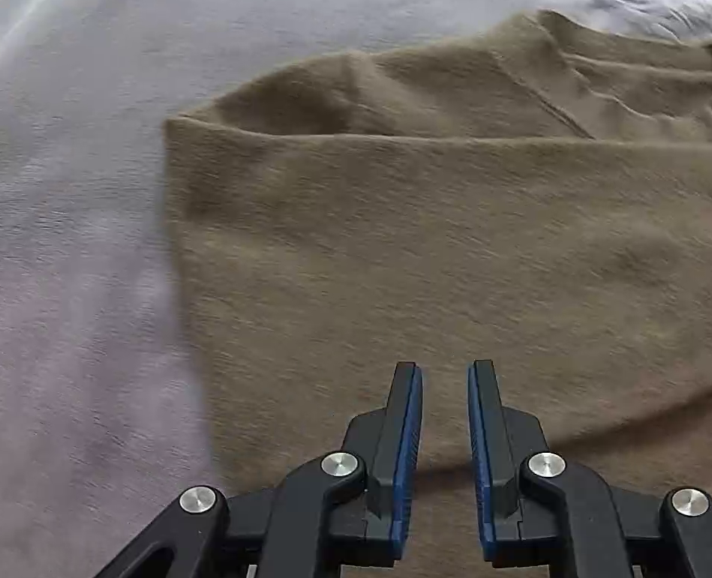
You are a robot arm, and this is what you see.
[INFO] true distance the surface at 491,337 to the surface at 539,368: 2.2 centimeters.
[INFO] depth reading for the lavender bedcover seen at 65,193: 19.0 centimeters.
[INFO] depth of the brown knitted sweater seen at 517,209: 18.2 centimeters.
[INFO] the surface at 94,250 depth estimate: 18.4 centimeters.
[INFO] depth order the surface at 313,366 vs the surface at 416,75 - farther: The surface at 416,75.
[INFO] the surface at 539,368 distance from lens: 16.2 centimeters.
